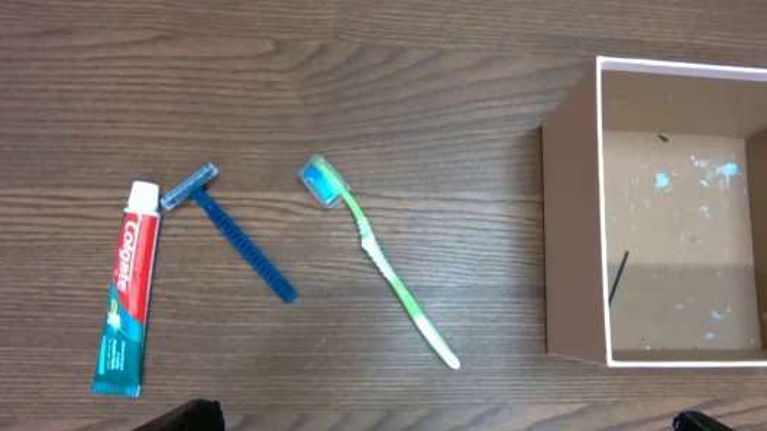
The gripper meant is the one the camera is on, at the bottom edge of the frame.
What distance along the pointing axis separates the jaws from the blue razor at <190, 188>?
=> About 24.6 centimeters along the axis.
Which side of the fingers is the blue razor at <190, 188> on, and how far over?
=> About 17.8 centimeters left.
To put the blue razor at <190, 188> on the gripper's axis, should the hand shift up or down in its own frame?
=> You'd move down.
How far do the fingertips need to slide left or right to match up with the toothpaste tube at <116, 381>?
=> My estimate is 21.9 centimeters left.
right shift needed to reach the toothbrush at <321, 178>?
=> no
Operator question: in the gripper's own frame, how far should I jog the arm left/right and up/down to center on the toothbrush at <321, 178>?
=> Go 8.9 centimeters left and 2.4 centimeters down.
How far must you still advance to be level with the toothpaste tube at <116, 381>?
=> About 17.3 centimeters, forward only.
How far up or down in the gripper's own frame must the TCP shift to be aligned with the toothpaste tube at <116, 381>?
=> It's 13.7 centimeters down in the gripper's frame.
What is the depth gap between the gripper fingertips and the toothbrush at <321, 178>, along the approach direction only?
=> Still 26.3 centimeters.
